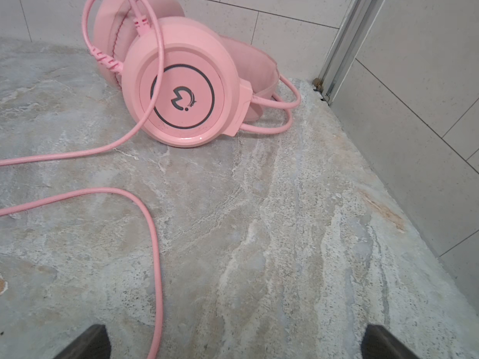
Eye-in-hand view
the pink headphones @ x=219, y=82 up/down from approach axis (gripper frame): 6.5 centimeters up.
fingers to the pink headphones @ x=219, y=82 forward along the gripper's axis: 16.8 centimeters.
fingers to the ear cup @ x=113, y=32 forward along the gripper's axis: 19.9 centimeters.
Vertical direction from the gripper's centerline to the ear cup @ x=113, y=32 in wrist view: Up.
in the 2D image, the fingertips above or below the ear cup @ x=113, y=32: Below.
